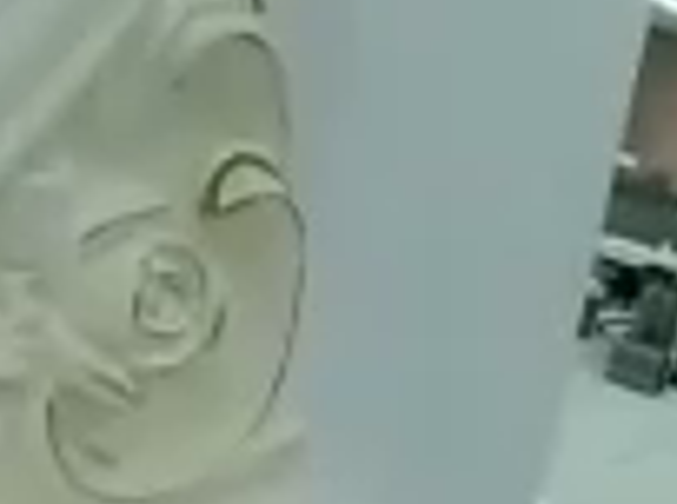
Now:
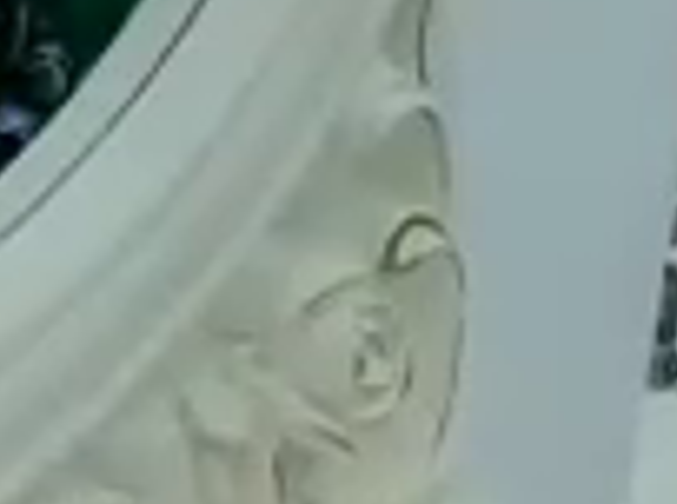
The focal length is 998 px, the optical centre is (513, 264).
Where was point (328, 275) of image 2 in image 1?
[120, 205]
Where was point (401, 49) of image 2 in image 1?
out of view
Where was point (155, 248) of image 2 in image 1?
out of view
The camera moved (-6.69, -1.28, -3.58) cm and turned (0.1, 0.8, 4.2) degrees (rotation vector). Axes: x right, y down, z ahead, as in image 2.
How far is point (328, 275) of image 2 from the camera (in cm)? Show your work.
Same point in image 1: (120, 205)
Lens distortion: too large to triangulate
Depth ≈ 34.7 cm
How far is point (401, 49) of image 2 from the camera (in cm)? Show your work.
Same point in image 1: out of view, so can't triangulate
Depth ≈ 36.5 cm
